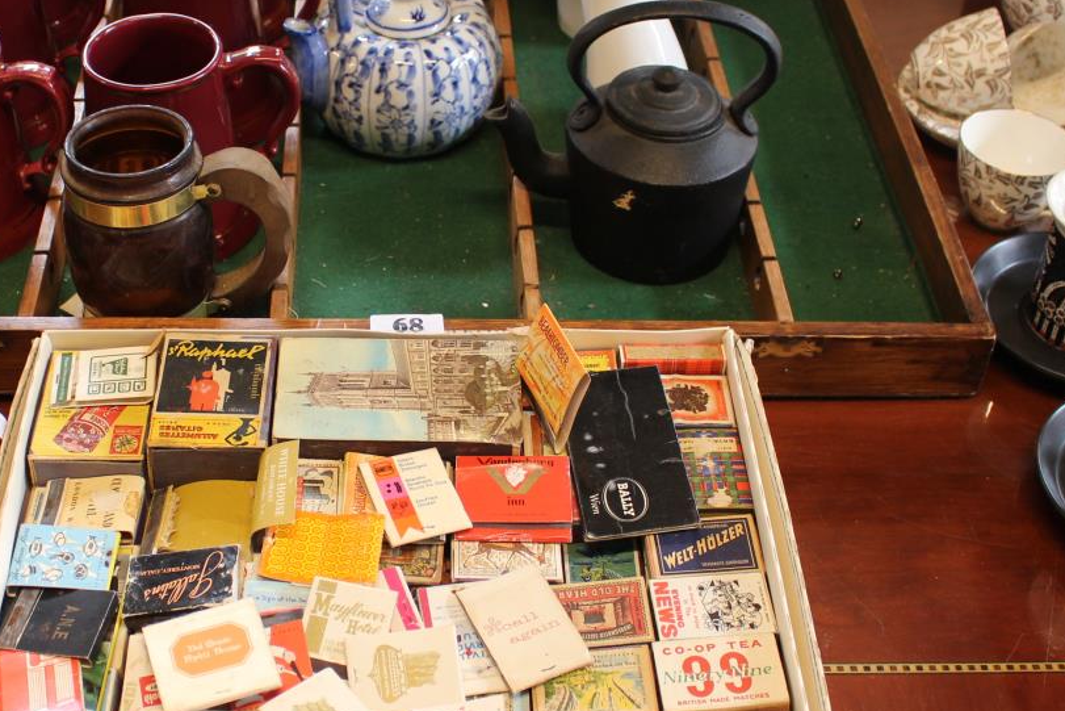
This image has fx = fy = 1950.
- Quick one: depth of the wooden tray at [503, 218]? (in mm) Return JSON.
- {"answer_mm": 1167}
- Depth reading at the black cast iron kettle? (in mm) Return JSON.
- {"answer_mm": 1062}
- Distance from camera to point [356, 100]: does it exceed 600 mm? Return JSON.
- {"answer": true}
- the depth at point [223, 494]? (in mm) Return JSON.
- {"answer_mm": 952}
- Point [398, 199] is less than 660 mm from camera, true? Return JSON.
- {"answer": false}
- What's the camera depth reading for point [339, 435]? (in mm) Return JSON.
- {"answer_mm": 954}
